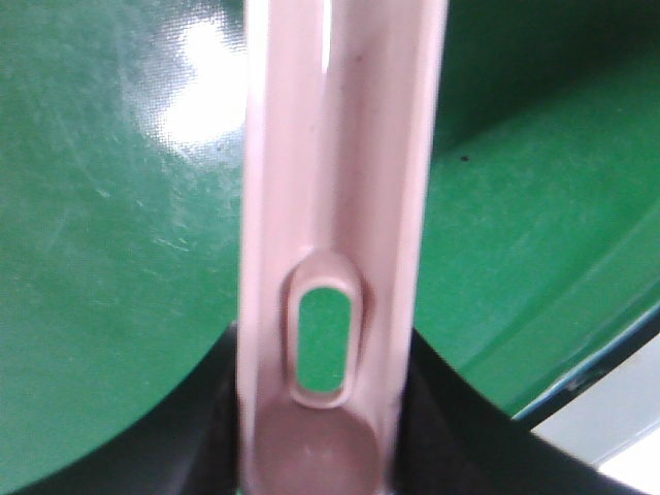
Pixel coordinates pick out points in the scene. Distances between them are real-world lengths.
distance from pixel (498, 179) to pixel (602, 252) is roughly 53 mm
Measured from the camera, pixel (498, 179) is 179 mm away.
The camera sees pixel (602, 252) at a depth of 193 mm.
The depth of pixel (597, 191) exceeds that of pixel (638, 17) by 31 mm.
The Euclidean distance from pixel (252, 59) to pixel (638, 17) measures 122 mm.
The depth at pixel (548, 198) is 182 mm.
